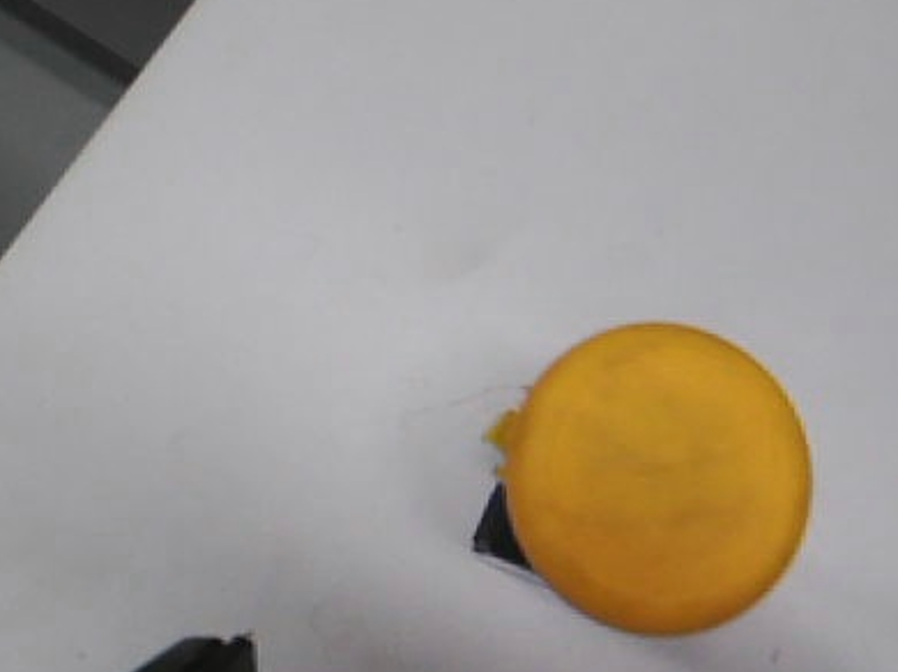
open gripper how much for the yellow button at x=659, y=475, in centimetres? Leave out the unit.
3.9

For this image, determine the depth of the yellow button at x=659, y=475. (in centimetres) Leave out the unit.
13.9

